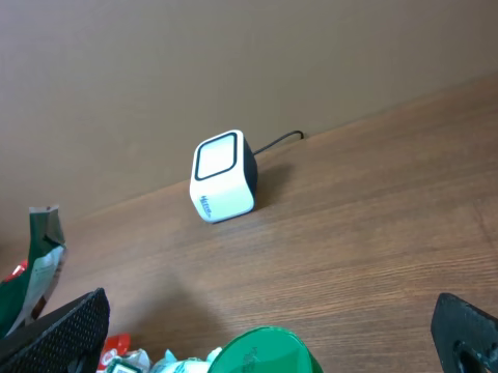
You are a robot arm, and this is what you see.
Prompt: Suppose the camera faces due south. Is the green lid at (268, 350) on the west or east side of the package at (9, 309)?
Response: west

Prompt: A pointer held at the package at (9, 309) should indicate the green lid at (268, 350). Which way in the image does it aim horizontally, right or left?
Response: right

